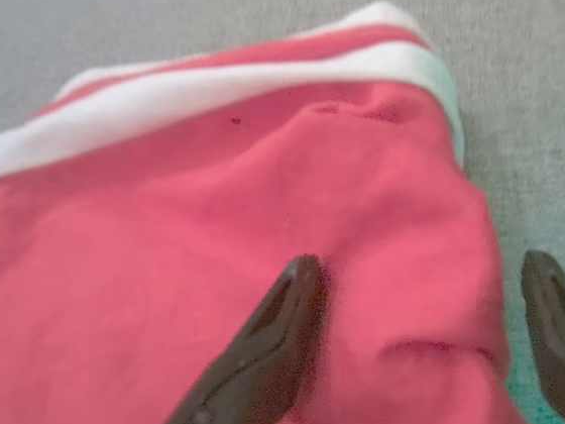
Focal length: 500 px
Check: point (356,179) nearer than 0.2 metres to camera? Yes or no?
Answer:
yes
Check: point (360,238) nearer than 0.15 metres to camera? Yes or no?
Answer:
yes
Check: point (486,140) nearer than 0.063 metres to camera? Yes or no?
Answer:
no
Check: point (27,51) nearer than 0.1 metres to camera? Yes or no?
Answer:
no
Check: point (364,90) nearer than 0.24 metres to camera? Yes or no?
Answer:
yes
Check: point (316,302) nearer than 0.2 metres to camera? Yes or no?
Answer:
yes
